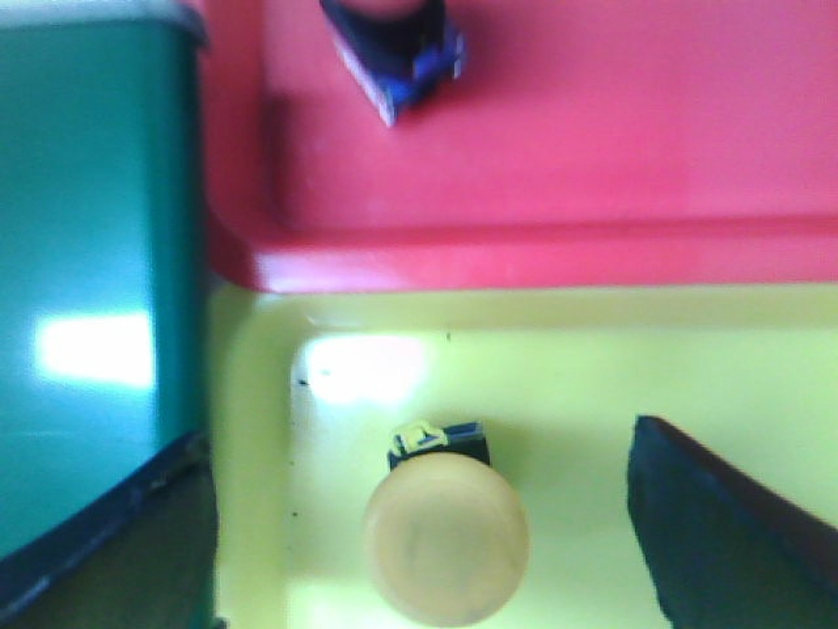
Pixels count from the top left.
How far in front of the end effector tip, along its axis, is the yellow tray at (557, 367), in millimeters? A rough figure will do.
95
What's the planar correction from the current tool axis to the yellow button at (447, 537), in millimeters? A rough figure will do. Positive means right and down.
4, 27
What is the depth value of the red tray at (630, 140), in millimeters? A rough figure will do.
216
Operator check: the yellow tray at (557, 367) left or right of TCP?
right
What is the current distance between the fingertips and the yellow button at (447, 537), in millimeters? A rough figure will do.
32
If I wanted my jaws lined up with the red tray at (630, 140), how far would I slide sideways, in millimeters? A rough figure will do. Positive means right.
68
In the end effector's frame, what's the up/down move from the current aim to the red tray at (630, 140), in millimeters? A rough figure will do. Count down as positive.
-45
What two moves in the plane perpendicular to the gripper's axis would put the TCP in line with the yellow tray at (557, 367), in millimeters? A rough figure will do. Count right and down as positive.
44, 25
